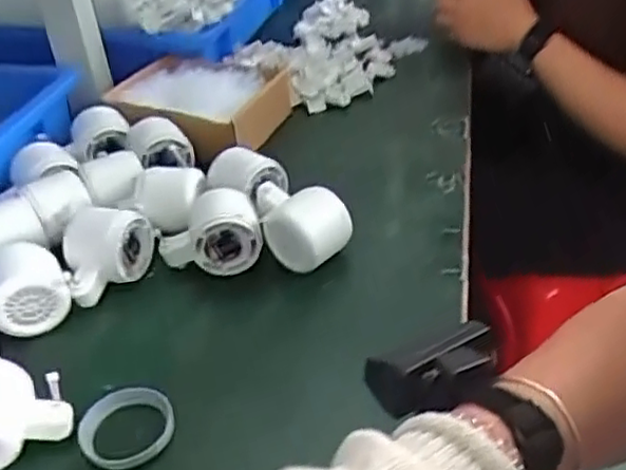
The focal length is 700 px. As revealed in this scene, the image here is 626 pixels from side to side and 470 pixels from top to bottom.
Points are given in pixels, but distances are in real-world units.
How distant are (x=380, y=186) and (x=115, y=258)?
29.3cm

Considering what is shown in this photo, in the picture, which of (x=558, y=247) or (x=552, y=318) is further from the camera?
(x=552, y=318)

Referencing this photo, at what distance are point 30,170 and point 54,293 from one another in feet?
0.629

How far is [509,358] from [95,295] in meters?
0.829

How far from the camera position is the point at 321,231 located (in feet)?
1.928

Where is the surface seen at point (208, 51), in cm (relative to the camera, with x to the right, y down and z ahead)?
(-14.7, -25.9, 99.5)

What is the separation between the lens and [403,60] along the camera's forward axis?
1028 millimetres

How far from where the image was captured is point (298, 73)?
0.944 metres

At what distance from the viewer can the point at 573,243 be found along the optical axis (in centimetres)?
98.3

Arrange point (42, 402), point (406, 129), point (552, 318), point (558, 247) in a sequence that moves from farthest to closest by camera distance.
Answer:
point (552, 318) > point (558, 247) > point (406, 129) > point (42, 402)

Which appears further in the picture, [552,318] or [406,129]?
[552,318]

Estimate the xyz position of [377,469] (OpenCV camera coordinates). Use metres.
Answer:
(0.027, 0.097, 0.284)

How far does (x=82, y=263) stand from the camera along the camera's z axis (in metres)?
0.574

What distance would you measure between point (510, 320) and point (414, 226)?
54.3 cm

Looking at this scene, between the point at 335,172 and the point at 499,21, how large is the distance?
513mm

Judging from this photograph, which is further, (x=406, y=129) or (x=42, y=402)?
(x=406, y=129)

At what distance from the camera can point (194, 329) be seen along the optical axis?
576mm

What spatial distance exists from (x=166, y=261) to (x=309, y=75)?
1.405 feet

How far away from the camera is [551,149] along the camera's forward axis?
91.1 cm

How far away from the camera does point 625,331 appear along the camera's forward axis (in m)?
0.389

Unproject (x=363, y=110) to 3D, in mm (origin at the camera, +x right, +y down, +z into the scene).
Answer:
(66, -161, 906)

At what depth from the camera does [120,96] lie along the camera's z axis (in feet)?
2.772

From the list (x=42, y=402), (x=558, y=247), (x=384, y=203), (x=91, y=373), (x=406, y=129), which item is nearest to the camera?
(x=42, y=402)
